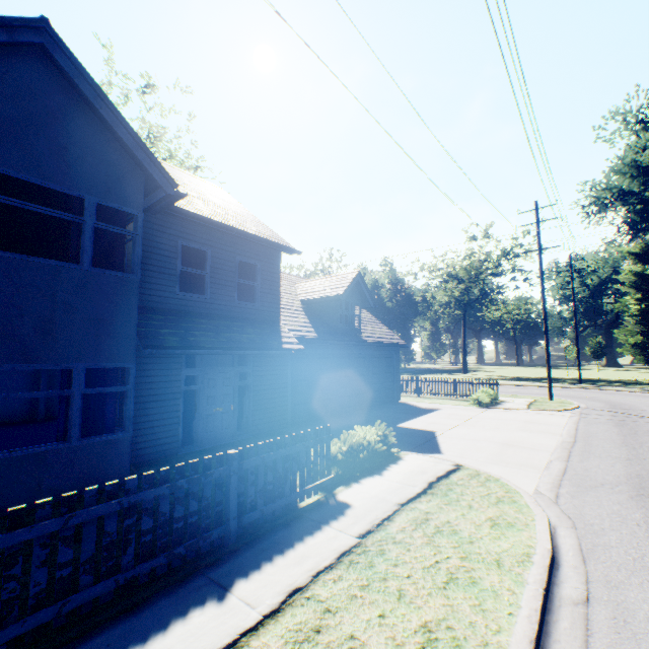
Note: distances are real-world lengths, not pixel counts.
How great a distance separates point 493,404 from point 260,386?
513 inches

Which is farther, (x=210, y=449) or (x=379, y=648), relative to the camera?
(x=210, y=449)

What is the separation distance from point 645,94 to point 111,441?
56092 mm

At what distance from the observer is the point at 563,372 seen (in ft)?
168

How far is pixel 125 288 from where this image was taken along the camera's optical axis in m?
7.24

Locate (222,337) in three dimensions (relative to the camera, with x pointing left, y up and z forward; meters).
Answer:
(2.94, -0.37, 9.36)

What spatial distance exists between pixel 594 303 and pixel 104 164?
9859cm

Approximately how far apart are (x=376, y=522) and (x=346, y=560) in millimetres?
1088

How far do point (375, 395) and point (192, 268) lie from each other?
11644 mm

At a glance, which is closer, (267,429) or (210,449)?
(210,449)

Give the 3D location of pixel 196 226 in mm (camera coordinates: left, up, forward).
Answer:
(3932, 2999, 9945)

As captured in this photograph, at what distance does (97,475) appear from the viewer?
6609mm

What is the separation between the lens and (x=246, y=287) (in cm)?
1173

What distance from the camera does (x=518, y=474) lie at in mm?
7273

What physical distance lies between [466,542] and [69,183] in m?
9.48

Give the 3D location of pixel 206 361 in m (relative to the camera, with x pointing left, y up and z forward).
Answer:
(5.51, -1.73, 15.12)

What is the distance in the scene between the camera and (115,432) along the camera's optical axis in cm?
720

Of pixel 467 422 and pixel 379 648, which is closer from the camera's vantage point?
pixel 379 648

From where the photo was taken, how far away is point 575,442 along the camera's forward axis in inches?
389

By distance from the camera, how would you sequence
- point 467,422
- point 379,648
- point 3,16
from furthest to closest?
point 467,422, point 3,16, point 379,648

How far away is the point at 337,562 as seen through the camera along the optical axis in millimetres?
4070

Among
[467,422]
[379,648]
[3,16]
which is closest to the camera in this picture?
[379,648]

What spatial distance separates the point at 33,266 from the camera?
6059 millimetres
